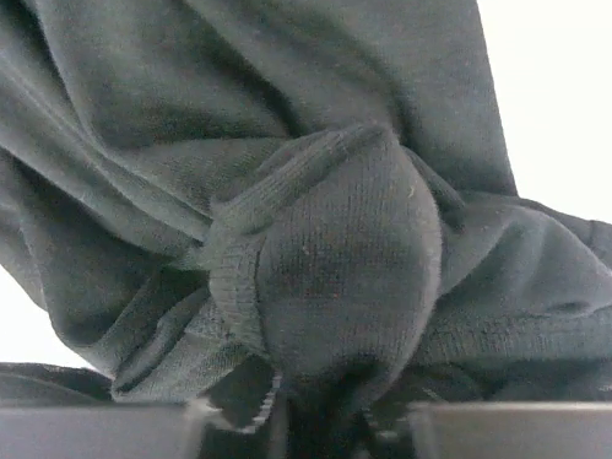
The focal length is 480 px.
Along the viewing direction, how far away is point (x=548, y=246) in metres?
About 0.112 m
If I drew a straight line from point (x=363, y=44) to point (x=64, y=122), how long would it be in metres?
About 0.077 m
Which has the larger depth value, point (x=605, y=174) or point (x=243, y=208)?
Point (x=605, y=174)
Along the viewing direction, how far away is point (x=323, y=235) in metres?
About 0.089 m
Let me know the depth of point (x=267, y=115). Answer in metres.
About 0.117 m
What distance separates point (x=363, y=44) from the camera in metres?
About 0.111 m
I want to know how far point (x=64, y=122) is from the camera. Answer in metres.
About 0.125 m
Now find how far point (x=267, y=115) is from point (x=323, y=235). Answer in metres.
About 0.042 m
